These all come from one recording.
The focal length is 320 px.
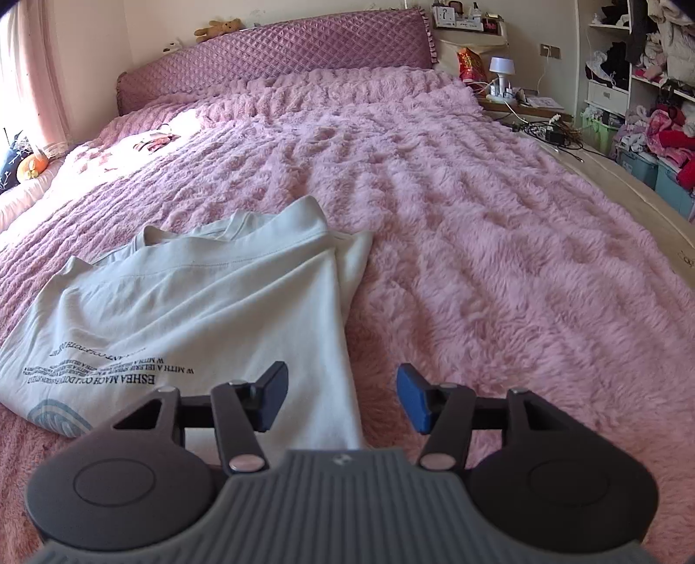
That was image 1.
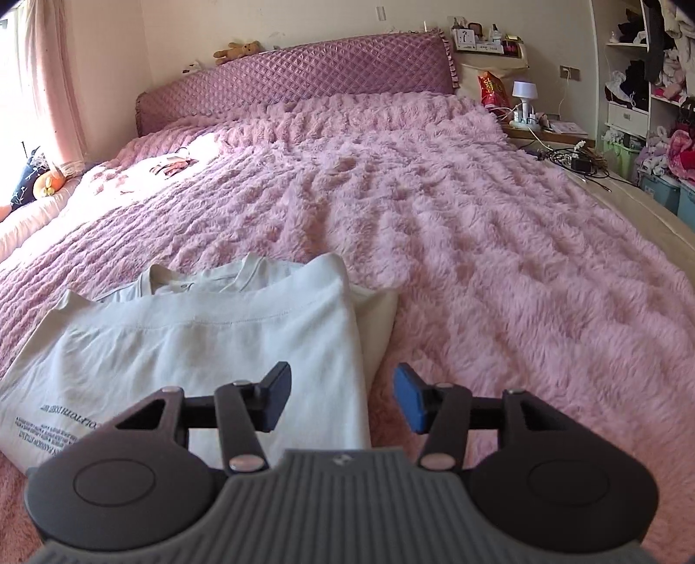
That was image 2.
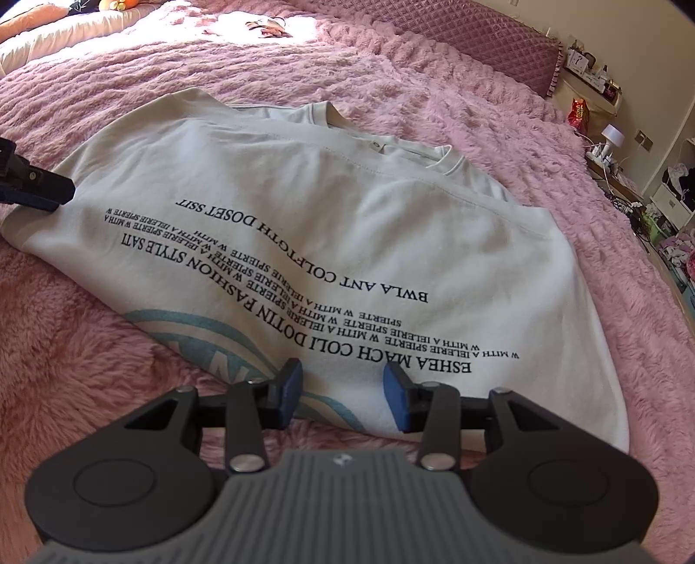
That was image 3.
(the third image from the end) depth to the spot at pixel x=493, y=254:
30 centimeters
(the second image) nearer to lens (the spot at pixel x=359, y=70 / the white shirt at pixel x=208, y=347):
The white shirt at pixel x=208, y=347
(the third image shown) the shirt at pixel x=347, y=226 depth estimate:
22 centimeters
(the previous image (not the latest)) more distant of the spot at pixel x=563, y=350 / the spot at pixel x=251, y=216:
The spot at pixel x=251, y=216
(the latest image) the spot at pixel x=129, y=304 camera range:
14 centimeters
